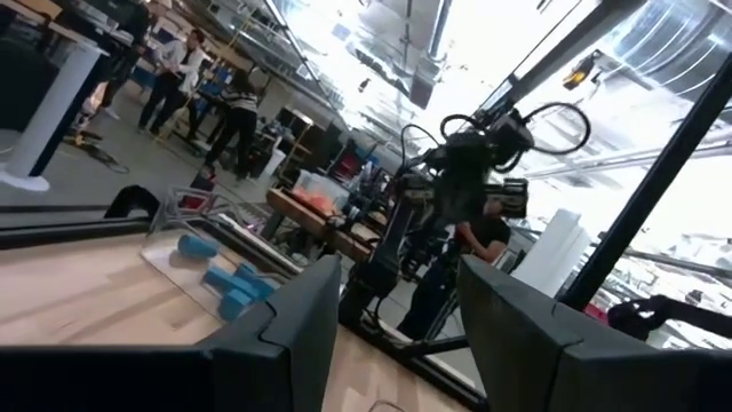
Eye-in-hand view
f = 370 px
Question: closer to camera: pixel (655, 97) or pixel (549, 243)?
Answer: pixel (655, 97)

Question: So how far away from us is pixel (285, 87) in this picture? (Unit: m) Number only.
Answer: 5.24

Question: Less than 3 m from the camera: is that where pixel (340, 60) is? (yes/no)
Answer: No.

